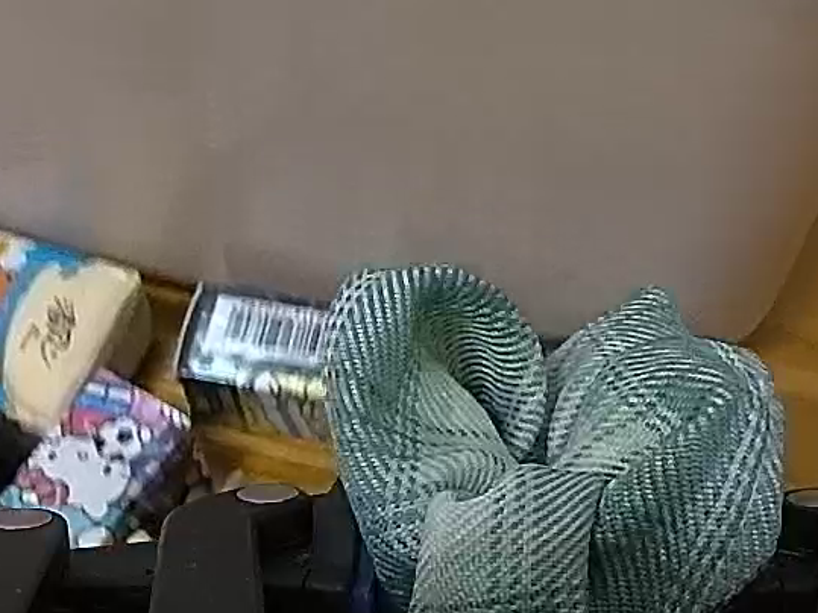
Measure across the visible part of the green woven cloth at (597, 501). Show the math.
Real size ≈ 4.0 cm
Edges: (349, 501), (780, 501)
Apparent size = 780 - 349 = 431 px
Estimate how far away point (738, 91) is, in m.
0.189
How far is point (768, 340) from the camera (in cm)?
27.5
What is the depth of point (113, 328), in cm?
23.0
